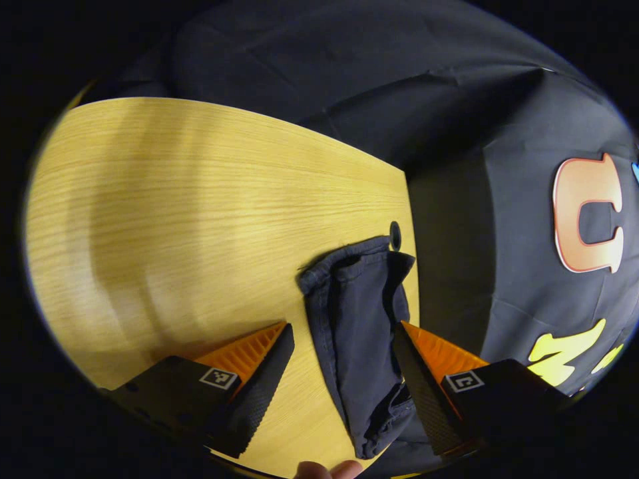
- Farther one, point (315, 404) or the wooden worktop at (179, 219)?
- point (315, 404)
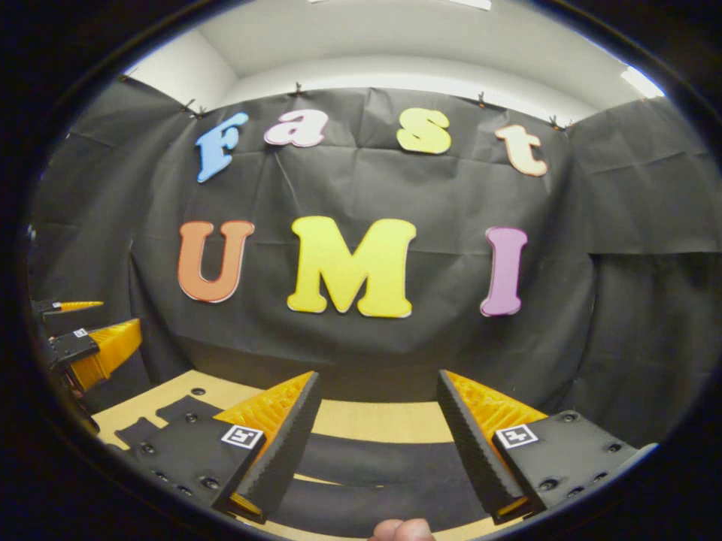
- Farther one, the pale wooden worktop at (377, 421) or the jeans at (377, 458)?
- the pale wooden worktop
